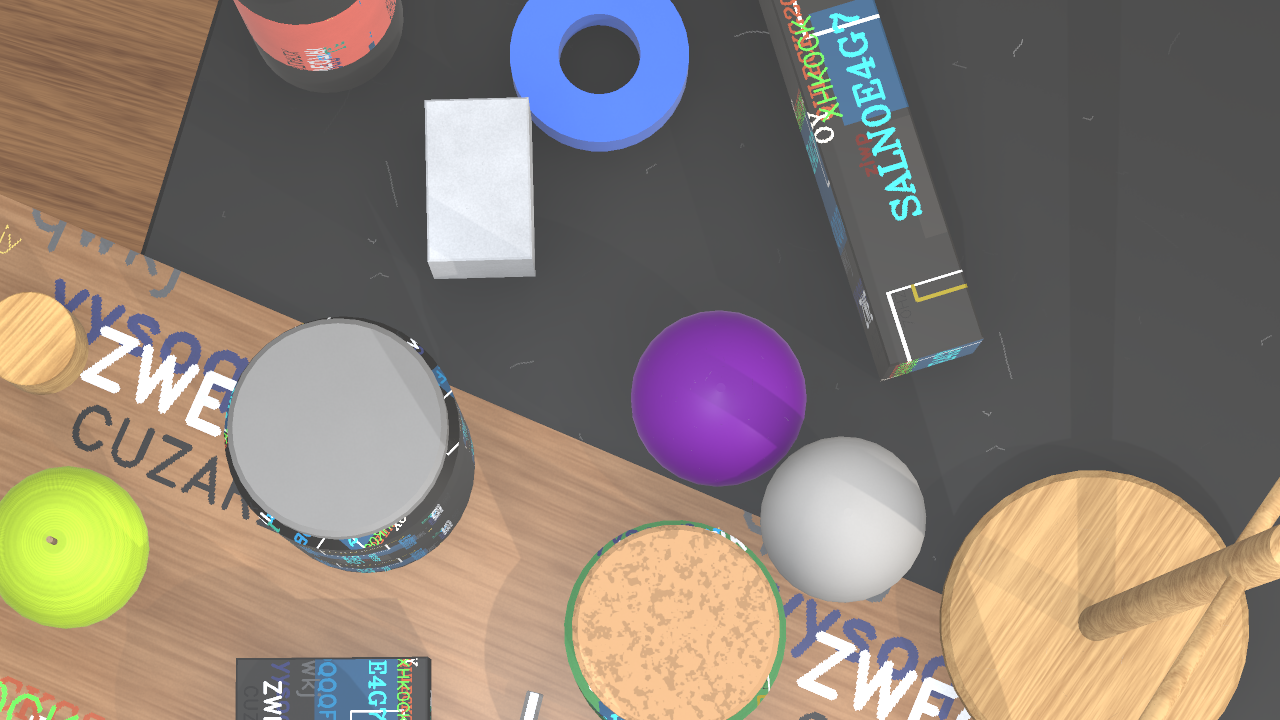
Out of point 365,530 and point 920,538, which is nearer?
point 365,530

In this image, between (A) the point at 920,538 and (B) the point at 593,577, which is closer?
(B) the point at 593,577

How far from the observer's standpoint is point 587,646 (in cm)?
115.2

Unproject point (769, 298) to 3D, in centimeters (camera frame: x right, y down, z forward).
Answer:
(5.1, -2.4, 129.4)

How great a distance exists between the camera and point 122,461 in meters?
1.282

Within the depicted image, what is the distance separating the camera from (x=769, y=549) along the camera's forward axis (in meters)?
1.240

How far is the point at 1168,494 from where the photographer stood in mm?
1269

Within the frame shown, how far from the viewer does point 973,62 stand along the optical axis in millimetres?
1306

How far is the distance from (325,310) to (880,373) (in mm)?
218

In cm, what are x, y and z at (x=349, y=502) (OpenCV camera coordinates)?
(-10.0, 4.9, 114.0)

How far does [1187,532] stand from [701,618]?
0.220 meters

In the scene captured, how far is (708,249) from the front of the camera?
1.296m

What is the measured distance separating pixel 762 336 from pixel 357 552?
17.8 cm

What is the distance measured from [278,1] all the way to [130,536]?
0.704 ft

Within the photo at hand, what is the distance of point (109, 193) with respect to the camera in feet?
7.350

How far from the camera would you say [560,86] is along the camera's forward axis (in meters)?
1.285

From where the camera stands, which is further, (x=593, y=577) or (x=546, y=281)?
(x=546, y=281)
